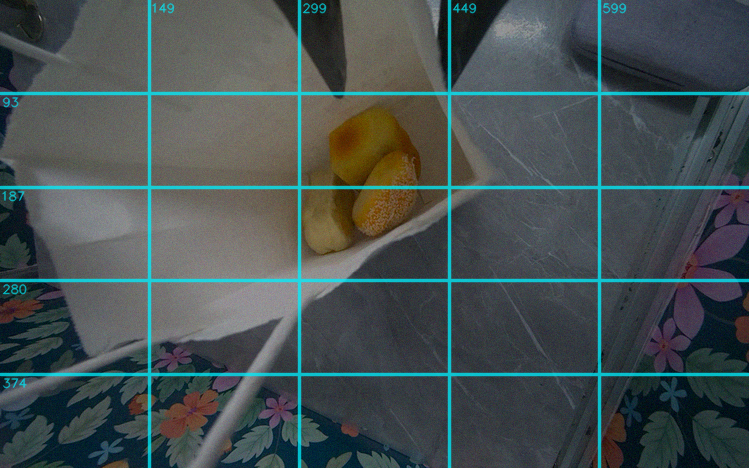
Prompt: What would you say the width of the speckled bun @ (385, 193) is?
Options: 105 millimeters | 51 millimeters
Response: 51 millimeters

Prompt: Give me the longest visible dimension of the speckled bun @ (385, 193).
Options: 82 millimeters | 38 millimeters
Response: 82 millimeters

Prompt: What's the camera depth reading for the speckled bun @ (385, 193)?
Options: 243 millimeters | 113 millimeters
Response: 243 millimeters

